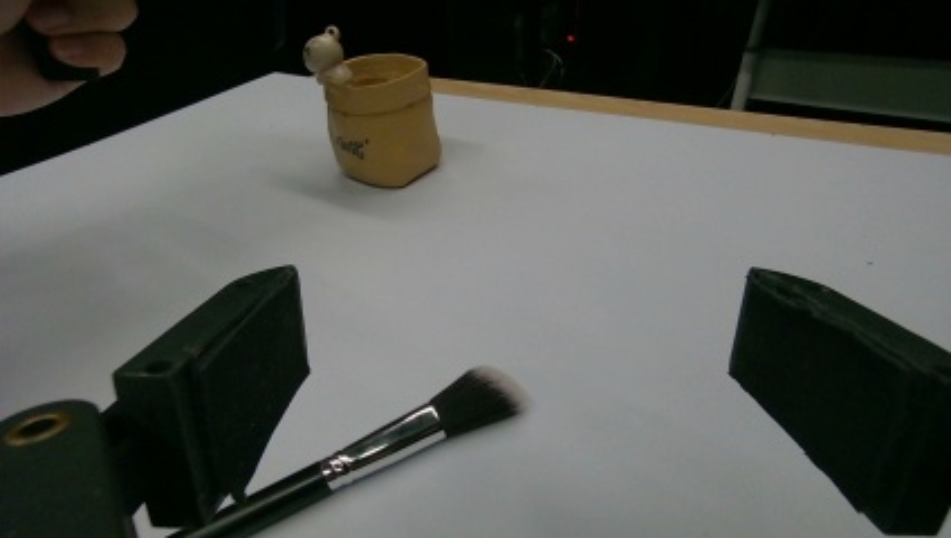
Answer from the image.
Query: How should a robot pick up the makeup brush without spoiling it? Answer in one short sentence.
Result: Grip it gently by the handle and avoid squashing the bristles.
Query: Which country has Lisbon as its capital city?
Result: Portugal
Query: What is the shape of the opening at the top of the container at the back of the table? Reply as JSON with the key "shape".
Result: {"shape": "round"}
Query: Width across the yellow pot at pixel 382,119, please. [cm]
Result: Roughly 7.7 cm.
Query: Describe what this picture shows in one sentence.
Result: Two dark gripper jaws reach over a white tabletop where a makeup brush lies in front and a yellowish pot with a small figure on its rim stands farther back, with part of a hand at the upper left.
